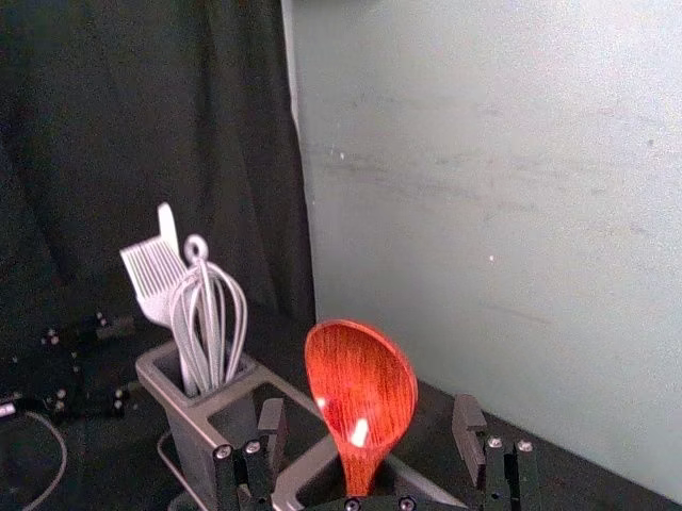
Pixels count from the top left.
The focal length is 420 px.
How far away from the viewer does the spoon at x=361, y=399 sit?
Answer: Somewhere near 0.210 m.
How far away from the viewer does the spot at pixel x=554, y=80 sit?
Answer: Somewhere near 0.559 m.
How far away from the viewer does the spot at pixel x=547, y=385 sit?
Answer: Somewhere near 0.726 m.
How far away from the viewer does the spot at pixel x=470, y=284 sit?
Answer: Somewhere near 0.751 m.
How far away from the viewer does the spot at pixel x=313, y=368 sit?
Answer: Somewhere near 0.212 m.
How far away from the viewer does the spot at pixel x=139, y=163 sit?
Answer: Somewhere near 0.749 m.
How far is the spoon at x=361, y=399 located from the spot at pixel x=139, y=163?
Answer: They're about 0.697 m apart.
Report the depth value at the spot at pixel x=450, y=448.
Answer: Maybe 0.418 m.
